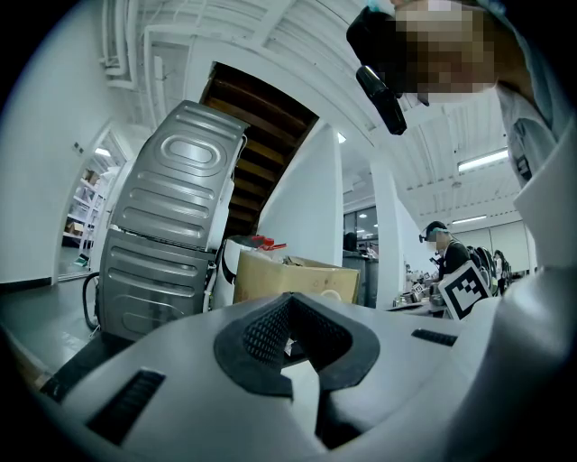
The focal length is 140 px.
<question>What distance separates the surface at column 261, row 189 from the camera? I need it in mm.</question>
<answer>2053mm.</answer>
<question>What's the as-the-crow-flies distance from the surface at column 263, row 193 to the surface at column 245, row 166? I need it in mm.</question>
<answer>521mm.</answer>
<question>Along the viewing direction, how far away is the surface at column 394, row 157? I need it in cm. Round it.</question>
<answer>185cm.</answer>
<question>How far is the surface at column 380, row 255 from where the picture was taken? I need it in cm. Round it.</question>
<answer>143cm.</answer>
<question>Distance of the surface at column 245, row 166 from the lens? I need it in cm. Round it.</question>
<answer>169cm.</answer>
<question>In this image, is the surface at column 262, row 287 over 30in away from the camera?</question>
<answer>Nope.</answer>
